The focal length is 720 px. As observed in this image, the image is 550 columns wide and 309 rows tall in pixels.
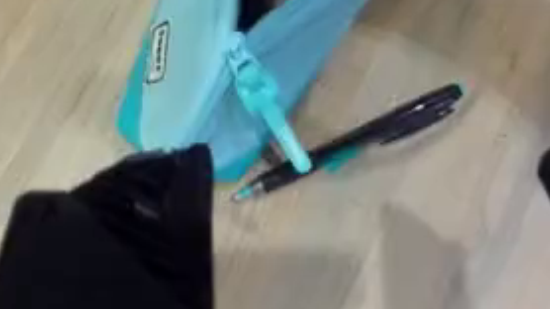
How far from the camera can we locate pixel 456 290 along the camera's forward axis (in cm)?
40.3

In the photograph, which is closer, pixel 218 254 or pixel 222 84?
pixel 222 84

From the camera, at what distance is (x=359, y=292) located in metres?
0.397

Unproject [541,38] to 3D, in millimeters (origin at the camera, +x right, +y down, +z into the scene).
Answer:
(158, -70, 442)

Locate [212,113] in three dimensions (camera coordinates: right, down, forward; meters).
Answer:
(-0.029, -0.019, 0.332)

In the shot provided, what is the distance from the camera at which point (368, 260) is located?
0.402 metres

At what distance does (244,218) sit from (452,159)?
0.123 meters

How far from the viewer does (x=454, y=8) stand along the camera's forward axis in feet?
1.448

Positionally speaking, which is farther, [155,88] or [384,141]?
[384,141]

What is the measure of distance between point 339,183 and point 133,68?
0.133 meters

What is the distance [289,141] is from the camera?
0.340 m

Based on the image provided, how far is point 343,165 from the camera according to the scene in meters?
0.412

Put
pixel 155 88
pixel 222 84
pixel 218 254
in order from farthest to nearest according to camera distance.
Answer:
pixel 218 254, pixel 155 88, pixel 222 84

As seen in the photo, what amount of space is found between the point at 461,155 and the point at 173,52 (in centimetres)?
17.9

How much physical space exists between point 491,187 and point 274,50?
159 mm

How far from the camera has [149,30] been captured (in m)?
0.410

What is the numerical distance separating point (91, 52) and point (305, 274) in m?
0.176

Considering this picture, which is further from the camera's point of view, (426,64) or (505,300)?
(426,64)

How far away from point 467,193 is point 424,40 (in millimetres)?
93

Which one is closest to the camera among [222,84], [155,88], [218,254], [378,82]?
[222,84]

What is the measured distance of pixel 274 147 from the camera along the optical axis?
1.339ft

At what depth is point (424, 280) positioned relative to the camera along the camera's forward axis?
402mm

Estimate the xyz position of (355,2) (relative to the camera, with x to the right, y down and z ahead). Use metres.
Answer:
(0.040, -0.077, 0.366)
